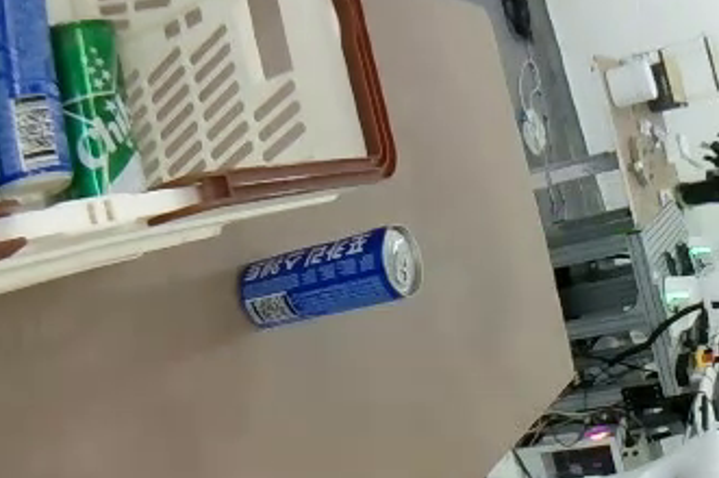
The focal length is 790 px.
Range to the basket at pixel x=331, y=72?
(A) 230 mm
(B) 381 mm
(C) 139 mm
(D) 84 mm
B
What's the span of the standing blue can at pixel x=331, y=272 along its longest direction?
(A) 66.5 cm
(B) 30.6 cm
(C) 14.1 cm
C
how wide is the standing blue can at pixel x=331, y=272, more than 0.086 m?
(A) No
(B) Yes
A
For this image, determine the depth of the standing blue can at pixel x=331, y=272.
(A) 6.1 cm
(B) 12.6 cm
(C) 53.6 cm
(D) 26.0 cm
C
